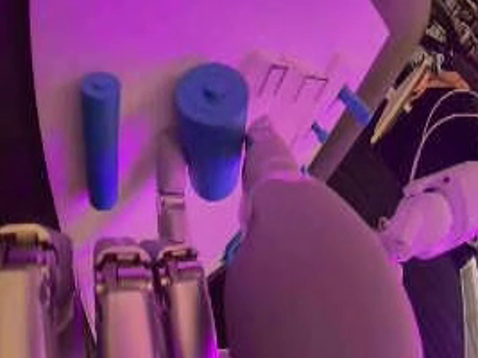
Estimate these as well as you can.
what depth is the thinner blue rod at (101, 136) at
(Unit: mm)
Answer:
Maybe 76 millimetres.
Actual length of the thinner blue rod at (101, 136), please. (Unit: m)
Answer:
It's 0.047 metres long.
